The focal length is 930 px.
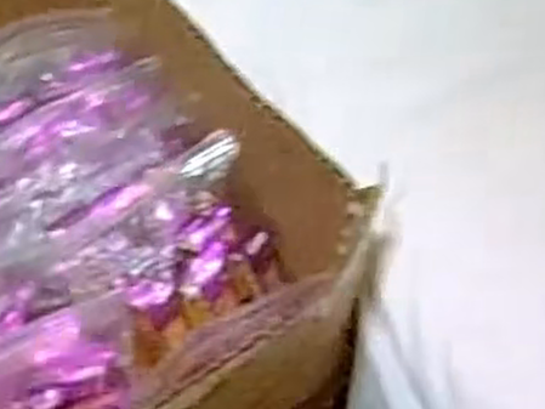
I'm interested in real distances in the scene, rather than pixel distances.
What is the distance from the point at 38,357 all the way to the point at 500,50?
393 millimetres

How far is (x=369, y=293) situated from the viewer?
1.607 ft

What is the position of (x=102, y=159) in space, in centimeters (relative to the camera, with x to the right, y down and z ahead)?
(-10.0, -2.6, 53.5)

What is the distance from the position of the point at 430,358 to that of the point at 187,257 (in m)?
0.144

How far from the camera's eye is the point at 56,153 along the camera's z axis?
0.547 m

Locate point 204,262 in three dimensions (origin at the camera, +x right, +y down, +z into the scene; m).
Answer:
(-0.039, 0.033, 0.522)

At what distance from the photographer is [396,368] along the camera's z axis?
1.611ft

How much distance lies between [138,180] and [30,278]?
84 mm

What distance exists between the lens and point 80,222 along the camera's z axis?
52.1 centimetres

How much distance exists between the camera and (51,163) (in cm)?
54.4

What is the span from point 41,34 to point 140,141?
0.095m

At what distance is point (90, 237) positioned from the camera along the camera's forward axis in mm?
520

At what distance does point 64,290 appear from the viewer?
1.683ft

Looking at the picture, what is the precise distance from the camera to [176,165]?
0.531 metres

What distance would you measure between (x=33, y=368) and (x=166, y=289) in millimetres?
84

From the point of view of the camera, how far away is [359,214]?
424 mm

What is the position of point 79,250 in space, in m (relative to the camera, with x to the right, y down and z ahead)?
(-0.109, 0.026, 0.518)
